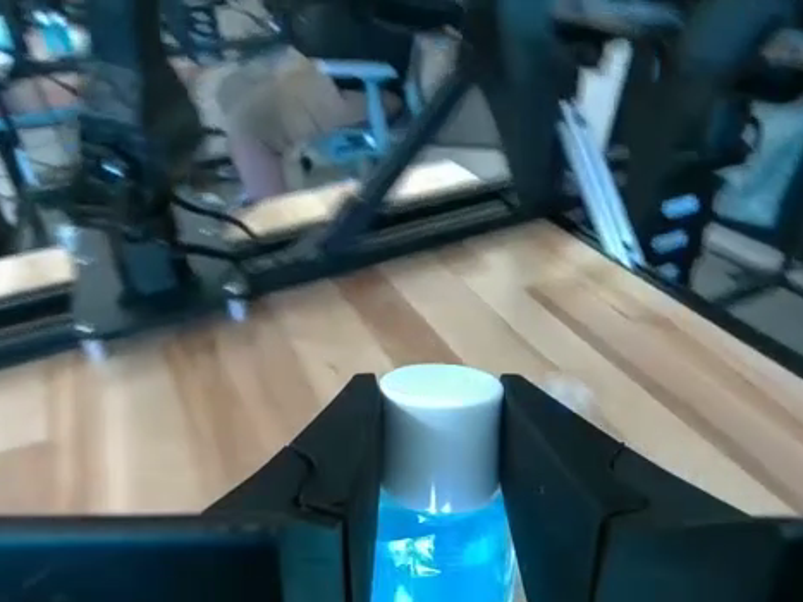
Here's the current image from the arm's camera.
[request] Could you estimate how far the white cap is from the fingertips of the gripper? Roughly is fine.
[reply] About 1 inch
